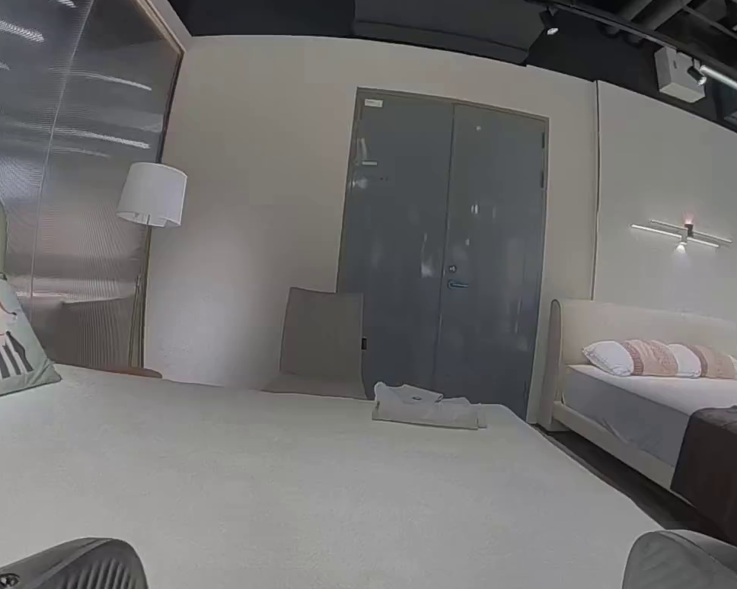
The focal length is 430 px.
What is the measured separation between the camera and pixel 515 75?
3.00 m

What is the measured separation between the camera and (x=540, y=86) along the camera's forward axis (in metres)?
3.00

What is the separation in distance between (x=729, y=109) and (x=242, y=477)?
481.3 centimetres

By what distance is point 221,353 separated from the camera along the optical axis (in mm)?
2832

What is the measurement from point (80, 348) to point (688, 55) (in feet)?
14.12

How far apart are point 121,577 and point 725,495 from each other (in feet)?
5.88

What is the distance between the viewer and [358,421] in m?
1.08

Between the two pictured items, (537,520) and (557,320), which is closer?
(537,520)

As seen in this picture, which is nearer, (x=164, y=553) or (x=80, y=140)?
(x=164, y=553)

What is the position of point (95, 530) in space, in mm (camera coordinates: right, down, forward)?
(-361, 296, 435)

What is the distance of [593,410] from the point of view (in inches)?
88.98

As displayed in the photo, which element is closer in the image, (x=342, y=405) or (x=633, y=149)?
(x=342, y=405)

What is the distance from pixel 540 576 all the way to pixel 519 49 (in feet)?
11.16

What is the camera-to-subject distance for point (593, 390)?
2320mm

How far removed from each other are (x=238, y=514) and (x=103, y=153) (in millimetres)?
2398

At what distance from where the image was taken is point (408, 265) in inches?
116.19

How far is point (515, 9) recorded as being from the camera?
2.37 m

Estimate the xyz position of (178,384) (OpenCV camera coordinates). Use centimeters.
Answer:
(-61.4, 28.0, 129.2)

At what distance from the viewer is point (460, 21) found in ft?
8.63

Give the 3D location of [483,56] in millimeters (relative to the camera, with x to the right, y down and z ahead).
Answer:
(855, -1862, 2978)

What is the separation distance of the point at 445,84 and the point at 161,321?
104.11 inches

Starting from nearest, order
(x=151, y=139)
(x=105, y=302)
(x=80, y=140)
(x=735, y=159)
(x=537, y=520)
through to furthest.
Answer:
1. (x=537, y=520)
2. (x=80, y=140)
3. (x=105, y=302)
4. (x=151, y=139)
5. (x=735, y=159)

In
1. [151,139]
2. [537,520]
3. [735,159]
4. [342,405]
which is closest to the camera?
[537,520]
